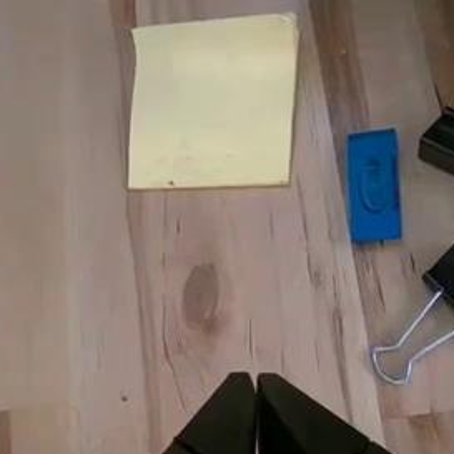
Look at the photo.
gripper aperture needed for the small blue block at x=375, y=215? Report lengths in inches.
0.7 inches
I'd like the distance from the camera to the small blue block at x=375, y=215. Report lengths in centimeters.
21.0 centimeters
